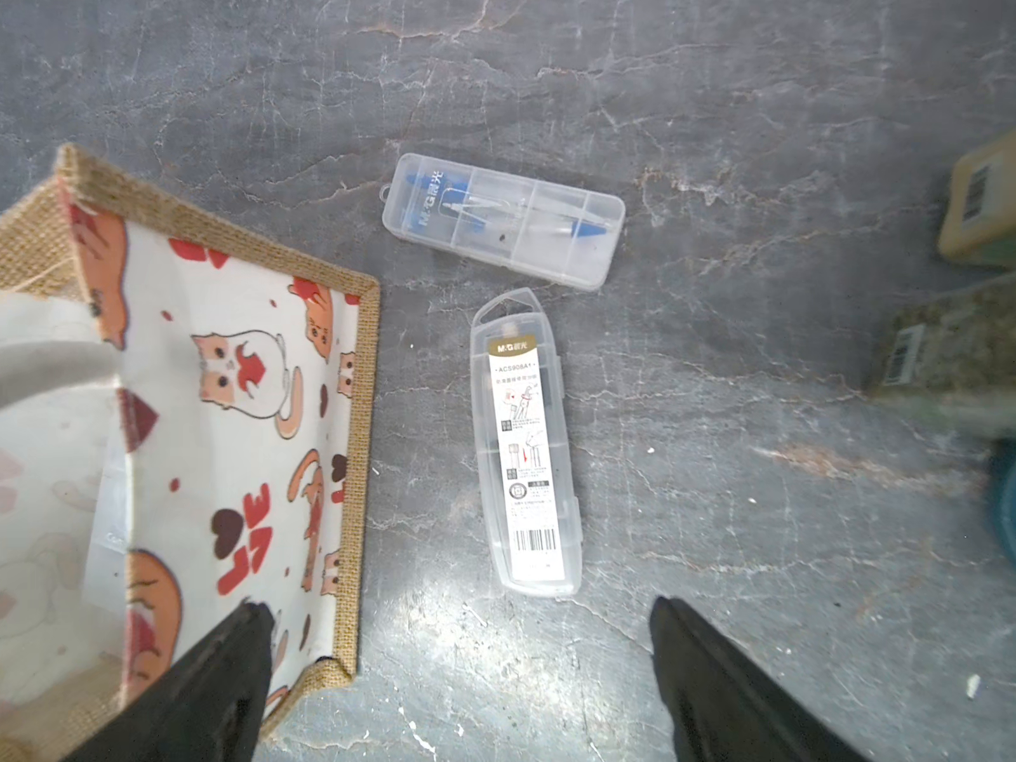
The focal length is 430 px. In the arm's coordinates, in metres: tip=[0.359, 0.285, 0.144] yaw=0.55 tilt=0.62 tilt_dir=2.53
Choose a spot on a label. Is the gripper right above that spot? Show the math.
Label: pixel (535, 551)
Where the gripper would land: (530, 518)
Gap right in the picture ≈ 0.002 m
Gap up in the picture ≈ -0.014 m
Picture right, in the arm's axes = (cos(yaw), sin(yaw)) = (cos(0.55), sin(0.55)) = (0.853, 0.523)
Picture up, in the arm's axes = (-sin(yaw), cos(yaw)) = (-0.523, 0.853)
Move = gap right * picture right + gap up * picture up = 0.002 * (0.853, 0.523) + (-0.014) * (-0.523, 0.853) = (0.009, -0.011) m
Goal = tip + move = (0.359, 0.285) + (0.009, -0.011) = (0.368, 0.274) m
Length of the move = sqrt(0.009^2 + (-0.011)^2) = 0.014 m
Lined up (within 0.02 m)? 0.014 < 0.02, so yes
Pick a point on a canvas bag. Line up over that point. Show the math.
Canvas bag: pixel (222, 442)
Where the gripper would land: (530, 518)
Gap right in the picture ≈ -0.102 m
Gap up in the picture ≈ 0.034 m
Picture right, in the arm's axes = (cos(yaw), sin(yaw)) = (cos(0.55), sin(0.55)) = (0.853, 0.523)
Picture up, in the arm's axes = (-sin(yaw), cos(yaw)) = (-0.523, 0.853)
Move = gap right * picture right + gap up * picture up = -0.102 * (0.853, 0.523) + 0.034 * (-0.523, 0.853) = (-0.105, -0.024) m
Goal = tip + move = (0.359, 0.285) + (-0.105, -0.024) = (0.254, 0.261) m
Length of the move = sqrt((-0.105)^2 + (-0.024)^2) = 0.108 m
Lined up to begin with (within 0.02 m)? 0.108 >= 0.02, so no
